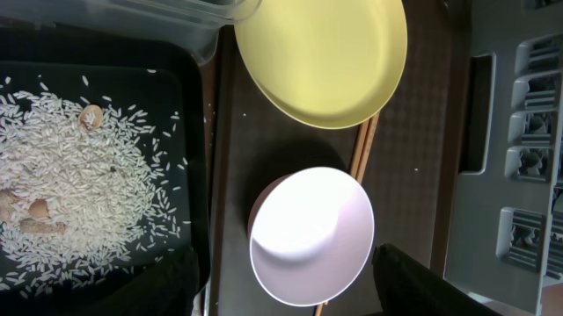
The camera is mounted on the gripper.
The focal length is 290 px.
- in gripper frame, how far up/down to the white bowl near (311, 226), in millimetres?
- 115 mm down
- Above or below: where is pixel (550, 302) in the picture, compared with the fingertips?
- Below
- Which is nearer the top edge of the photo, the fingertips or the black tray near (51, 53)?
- The black tray near (51, 53)
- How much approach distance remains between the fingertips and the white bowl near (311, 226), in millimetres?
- 156 mm
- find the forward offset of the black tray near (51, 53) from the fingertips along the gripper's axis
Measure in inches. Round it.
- 5 in
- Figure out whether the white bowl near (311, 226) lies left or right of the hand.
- Right
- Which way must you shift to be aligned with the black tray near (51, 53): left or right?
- Left
